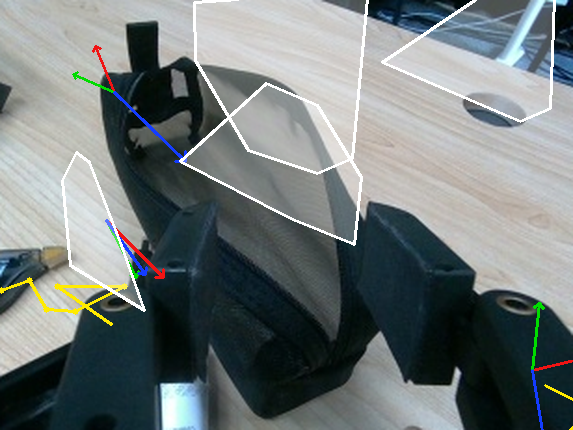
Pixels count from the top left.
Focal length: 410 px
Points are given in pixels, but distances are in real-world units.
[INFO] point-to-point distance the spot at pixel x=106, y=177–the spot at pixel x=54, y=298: 0.090 meters
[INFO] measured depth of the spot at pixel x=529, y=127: 0.340 meters
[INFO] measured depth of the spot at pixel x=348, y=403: 0.182 meters
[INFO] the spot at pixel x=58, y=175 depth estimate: 0.254 meters
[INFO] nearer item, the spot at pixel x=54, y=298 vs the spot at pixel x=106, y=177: the spot at pixel x=54, y=298
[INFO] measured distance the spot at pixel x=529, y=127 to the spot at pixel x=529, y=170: 0.056 meters
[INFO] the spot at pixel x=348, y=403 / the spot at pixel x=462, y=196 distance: 0.162 meters
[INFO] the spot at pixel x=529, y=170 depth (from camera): 0.304 meters
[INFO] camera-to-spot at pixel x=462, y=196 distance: 0.278 meters
